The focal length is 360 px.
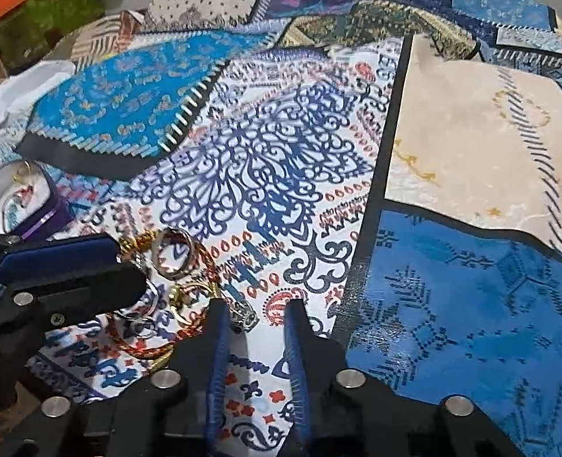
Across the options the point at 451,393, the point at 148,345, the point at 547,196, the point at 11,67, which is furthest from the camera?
the point at 11,67

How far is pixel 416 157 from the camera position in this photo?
0.613 ft

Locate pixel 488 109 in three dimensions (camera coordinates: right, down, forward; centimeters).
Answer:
(15.9, -8.8, 22.6)

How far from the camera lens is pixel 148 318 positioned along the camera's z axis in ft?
0.446

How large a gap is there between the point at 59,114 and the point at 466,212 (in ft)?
1.192

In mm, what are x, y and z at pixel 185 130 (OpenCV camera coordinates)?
(-76, -80, 274)

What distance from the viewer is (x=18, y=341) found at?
0.079 m

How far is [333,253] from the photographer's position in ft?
0.480

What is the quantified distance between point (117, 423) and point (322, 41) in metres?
0.407

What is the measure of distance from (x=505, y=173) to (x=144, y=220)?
0.200 m

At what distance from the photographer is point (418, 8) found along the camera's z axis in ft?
1.289

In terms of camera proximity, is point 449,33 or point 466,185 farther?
point 449,33

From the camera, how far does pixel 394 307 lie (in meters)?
0.128

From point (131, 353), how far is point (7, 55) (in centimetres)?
192.3

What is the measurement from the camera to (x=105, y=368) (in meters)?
0.117

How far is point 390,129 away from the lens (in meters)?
0.200

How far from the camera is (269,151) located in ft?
0.589

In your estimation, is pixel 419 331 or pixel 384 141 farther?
pixel 384 141

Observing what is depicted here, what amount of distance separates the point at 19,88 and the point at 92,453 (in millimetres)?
1041

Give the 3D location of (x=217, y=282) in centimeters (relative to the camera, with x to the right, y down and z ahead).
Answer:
(-2.6, 2.2, 14.5)

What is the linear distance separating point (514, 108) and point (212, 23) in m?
0.470

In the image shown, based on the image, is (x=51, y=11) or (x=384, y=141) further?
(x=51, y=11)

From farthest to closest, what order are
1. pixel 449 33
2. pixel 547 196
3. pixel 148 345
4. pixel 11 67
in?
pixel 11 67 → pixel 449 33 → pixel 547 196 → pixel 148 345
